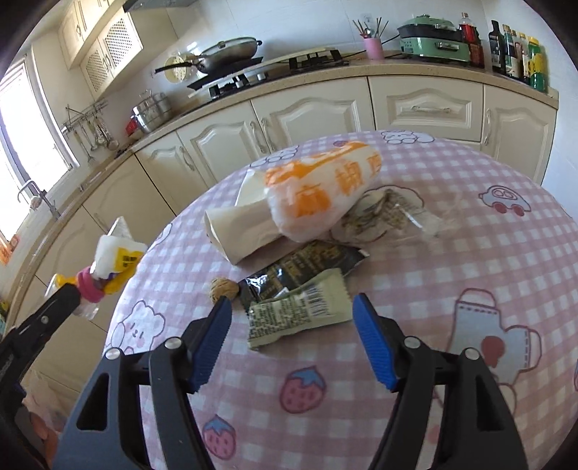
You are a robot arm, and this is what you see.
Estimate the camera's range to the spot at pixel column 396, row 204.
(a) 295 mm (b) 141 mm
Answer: (b) 141 mm
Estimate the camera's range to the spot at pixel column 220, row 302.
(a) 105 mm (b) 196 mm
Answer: (a) 105 mm
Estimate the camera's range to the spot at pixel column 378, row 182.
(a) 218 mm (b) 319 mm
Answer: (a) 218 mm
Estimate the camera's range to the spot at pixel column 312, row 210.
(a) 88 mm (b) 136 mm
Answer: (b) 136 mm
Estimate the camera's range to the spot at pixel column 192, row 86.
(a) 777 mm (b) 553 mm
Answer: (a) 777 mm
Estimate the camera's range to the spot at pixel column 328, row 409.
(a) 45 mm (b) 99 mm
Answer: (b) 99 mm
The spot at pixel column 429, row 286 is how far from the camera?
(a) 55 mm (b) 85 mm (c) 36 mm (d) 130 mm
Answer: (d) 130 mm
